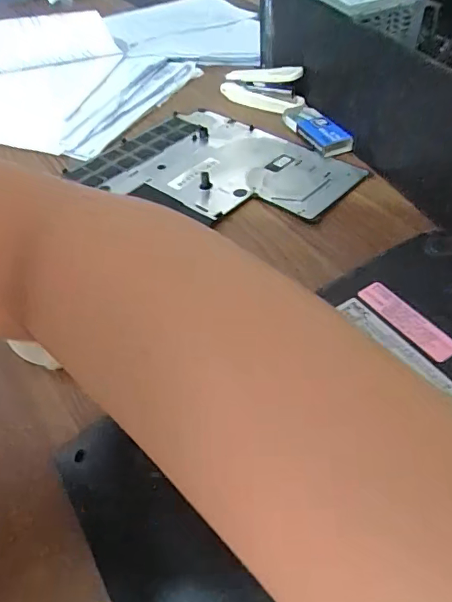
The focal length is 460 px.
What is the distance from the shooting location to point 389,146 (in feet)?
1.44

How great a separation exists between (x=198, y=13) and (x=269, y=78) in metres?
0.36

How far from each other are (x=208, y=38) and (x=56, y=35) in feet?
0.68

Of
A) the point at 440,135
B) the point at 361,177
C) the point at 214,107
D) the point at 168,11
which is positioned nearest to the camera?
the point at 361,177

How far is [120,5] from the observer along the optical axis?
2.460 feet

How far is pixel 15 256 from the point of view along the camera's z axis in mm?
161

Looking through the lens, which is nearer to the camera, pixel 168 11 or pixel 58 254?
pixel 58 254

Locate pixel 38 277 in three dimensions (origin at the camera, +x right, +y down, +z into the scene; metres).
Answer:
(-0.067, -0.008, 0.162)

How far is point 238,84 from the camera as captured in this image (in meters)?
0.48

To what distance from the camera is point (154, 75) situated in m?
0.53

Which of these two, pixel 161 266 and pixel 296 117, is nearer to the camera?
pixel 161 266

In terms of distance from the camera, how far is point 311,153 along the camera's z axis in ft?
1.35

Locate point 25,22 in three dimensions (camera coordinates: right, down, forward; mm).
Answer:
(-259, -361, 594)

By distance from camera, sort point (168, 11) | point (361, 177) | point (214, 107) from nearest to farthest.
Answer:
point (361, 177)
point (214, 107)
point (168, 11)

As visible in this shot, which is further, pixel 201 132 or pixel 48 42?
pixel 48 42

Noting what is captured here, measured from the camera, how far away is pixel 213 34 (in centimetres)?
63.5

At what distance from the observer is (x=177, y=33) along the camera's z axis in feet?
2.05

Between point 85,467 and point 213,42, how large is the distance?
635 millimetres

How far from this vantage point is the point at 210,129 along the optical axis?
45.0 centimetres

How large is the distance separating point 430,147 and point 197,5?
0.48 m

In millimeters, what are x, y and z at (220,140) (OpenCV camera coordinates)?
(-5, -152, 433)

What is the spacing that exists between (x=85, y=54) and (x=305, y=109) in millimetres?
308

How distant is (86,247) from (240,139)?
312 millimetres
